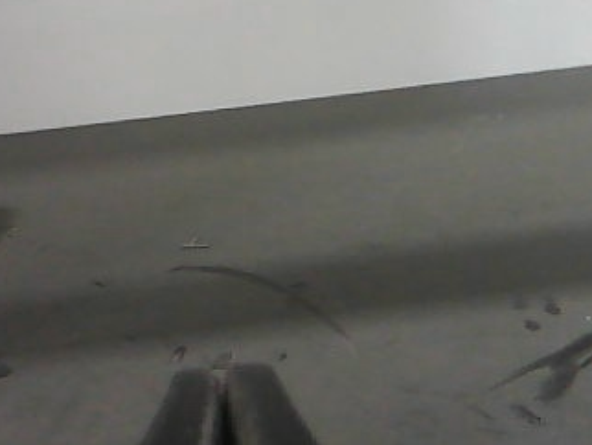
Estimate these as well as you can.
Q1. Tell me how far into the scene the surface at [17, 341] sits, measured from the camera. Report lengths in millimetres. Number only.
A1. 542

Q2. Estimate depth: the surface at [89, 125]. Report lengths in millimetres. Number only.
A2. 989

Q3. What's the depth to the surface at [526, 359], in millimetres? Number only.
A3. 497

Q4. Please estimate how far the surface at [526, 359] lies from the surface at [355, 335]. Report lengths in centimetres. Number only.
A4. 9.3

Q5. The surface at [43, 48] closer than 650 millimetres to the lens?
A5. no

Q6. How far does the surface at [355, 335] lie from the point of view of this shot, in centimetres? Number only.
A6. 52.7

